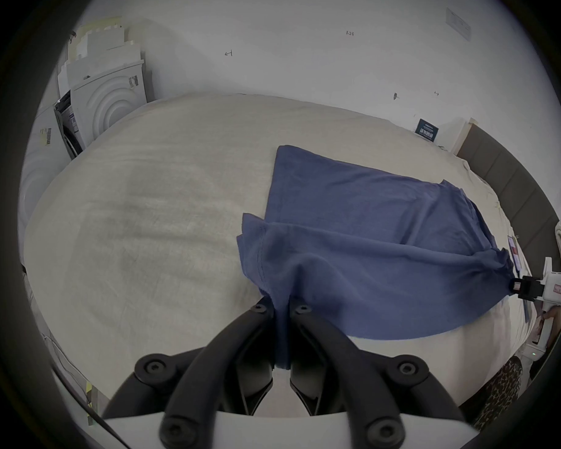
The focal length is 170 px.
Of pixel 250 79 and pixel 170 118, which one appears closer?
pixel 170 118

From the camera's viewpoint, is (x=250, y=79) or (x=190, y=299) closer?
(x=190, y=299)

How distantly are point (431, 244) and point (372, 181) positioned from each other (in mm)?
164

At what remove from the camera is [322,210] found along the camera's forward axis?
0.794 feet

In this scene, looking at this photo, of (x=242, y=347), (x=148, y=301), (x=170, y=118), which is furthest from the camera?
(x=170, y=118)

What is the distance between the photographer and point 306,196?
0.255 meters

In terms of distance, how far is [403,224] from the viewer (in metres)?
0.240

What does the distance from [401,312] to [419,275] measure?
6.3 centimetres

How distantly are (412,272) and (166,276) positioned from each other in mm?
304

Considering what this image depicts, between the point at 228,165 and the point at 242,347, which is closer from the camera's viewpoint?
the point at 242,347

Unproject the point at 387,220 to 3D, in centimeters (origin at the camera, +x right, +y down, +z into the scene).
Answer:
(16.9, -0.6, 24.3)

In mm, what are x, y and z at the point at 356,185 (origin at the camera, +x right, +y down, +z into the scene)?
(136, -69, 286)

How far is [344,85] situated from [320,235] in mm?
984

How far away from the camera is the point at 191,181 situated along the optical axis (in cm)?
25.8

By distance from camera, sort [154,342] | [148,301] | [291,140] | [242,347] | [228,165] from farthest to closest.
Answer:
[291,140], [228,165], [148,301], [154,342], [242,347]

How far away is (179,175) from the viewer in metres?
0.264

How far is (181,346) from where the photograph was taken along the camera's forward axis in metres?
0.122

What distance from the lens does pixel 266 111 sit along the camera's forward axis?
52.2cm

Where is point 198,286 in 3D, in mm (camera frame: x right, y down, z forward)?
(-86, 65, 163)

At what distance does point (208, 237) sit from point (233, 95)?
87.9cm

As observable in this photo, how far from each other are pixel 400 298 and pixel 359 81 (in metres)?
1.050

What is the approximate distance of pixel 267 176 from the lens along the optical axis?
278 mm

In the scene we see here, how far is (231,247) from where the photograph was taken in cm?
19.5
